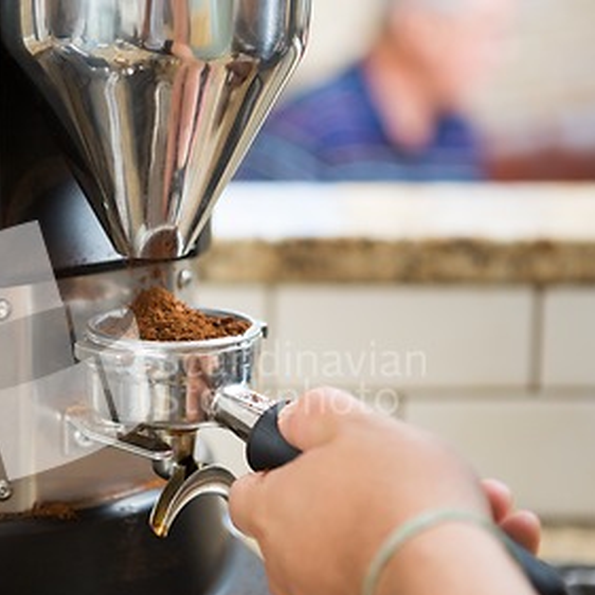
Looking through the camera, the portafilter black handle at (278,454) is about 744mm away.
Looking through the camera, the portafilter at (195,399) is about 782mm away.
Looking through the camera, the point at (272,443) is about 746mm away.
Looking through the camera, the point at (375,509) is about 687mm away.
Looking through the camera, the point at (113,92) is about 760mm away.
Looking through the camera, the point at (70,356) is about 833mm away.
